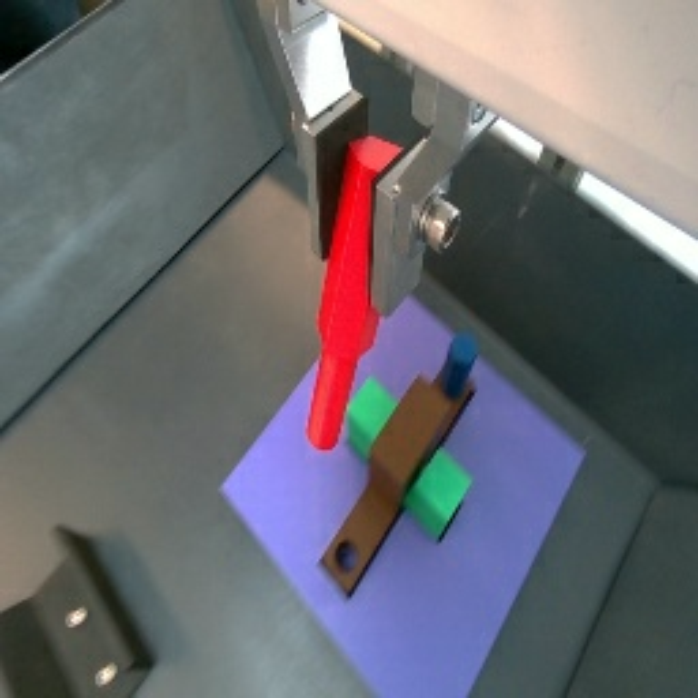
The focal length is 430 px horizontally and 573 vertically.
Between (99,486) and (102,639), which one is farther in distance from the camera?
(99,486)

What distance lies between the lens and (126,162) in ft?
1.651

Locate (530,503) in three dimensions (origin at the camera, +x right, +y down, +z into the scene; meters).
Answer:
(0.162, 0.099, 0.362)

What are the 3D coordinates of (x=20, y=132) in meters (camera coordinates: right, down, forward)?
(-0.344, -0.174, 0.452)

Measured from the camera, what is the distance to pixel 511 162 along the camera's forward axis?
1.271 feet

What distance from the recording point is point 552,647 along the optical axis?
1.213 ft

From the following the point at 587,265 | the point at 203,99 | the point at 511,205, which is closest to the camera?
the point at 587,265

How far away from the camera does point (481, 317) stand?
1.615 feet

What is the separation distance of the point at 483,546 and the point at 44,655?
388 mm

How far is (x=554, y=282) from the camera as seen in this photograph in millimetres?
407

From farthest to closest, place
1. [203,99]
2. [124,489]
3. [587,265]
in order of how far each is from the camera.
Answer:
1. [203,99]
2. [124,489]
3. [587,265]

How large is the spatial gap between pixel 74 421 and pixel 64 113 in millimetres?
258

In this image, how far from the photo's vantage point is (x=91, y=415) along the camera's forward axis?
0.466m

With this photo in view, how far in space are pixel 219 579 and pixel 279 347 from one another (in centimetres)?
19.2

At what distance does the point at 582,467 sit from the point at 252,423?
34.0 centimetres

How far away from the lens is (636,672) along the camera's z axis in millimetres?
330

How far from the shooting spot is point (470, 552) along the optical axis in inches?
13.79

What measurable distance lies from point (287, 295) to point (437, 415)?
257 millimetres

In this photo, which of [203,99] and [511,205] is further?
[203,99]

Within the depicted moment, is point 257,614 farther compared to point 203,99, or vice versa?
point 203,99

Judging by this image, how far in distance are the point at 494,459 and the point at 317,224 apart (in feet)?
0.959

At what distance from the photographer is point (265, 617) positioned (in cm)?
38.8

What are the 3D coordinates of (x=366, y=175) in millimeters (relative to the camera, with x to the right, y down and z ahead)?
(8, -41, 133)
